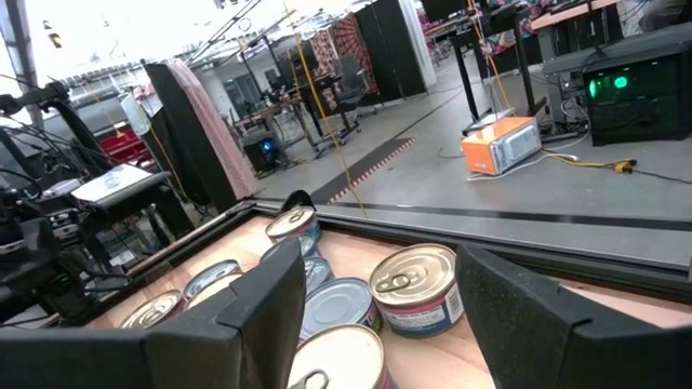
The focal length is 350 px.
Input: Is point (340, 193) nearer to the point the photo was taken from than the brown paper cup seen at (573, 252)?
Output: I don't see any brown paper cup in this image.
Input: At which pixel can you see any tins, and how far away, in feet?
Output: (416, 286), 1.0 ft
